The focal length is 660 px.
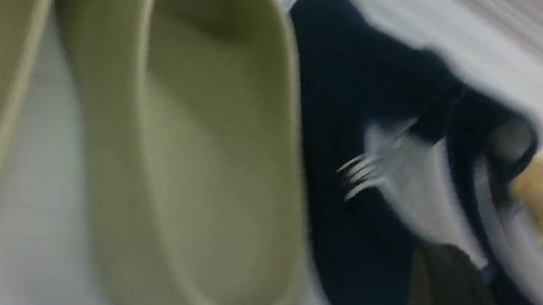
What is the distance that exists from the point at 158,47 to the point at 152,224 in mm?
109

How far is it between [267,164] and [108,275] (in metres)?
0.085

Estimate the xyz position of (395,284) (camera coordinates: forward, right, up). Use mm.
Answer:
(263, 49, -52)

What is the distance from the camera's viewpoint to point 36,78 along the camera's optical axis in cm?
28.0

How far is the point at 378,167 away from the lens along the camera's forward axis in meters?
0.287

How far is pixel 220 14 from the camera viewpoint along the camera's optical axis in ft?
1.078

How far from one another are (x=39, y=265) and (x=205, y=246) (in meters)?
0.058

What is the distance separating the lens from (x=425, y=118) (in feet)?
1.056

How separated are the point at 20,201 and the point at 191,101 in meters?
0.090

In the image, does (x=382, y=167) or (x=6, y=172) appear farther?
(x=382, y=167)

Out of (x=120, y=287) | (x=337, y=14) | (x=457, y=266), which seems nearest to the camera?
(x=457, y=266)

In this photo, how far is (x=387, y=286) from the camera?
0.266 meters

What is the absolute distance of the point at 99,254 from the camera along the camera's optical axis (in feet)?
0.798

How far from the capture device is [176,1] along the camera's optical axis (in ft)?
1.073

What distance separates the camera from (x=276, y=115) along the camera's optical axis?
30.1cm

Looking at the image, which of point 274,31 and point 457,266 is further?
point 274,31

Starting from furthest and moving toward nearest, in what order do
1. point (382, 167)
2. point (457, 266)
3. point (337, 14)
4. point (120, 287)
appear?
point (337, 14)
point (382, 167)
point (120, 287)
point (457, 266)

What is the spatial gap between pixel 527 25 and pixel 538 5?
0.043 m

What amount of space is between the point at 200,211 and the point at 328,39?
13.0cm

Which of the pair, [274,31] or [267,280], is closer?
[267,280]

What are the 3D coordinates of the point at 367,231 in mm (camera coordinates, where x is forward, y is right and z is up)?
(268, 38, -32)

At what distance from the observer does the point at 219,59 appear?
1.037ft

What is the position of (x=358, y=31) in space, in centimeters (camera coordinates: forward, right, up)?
(34.4, 4.6, 6.4)
